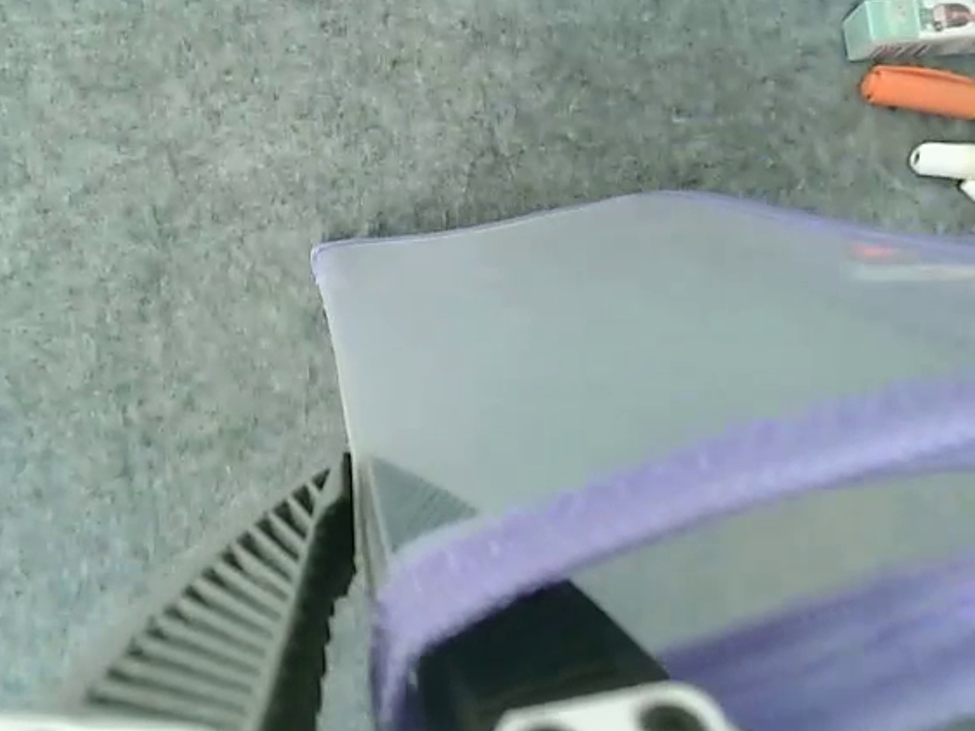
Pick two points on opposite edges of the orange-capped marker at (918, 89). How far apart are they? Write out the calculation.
True span ≈ 1.5 cm
Edge pixels: (916, 109), (922, 68)
Apparent span = √((922 - 916)² + (109 - 68)²) = 41 px
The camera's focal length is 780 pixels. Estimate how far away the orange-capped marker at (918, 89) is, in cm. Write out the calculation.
Depth = focal length × true span / apparent span = 780 × 1.5 / 41 = 28.5 cm
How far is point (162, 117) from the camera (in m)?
0.29
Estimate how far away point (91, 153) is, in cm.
29.1
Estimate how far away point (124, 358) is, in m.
0.28
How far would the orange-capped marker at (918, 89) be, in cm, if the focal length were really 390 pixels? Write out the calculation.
Depth = focal length × true span / apparent span = 390 × 1.5 / 41 = 14.3 cm
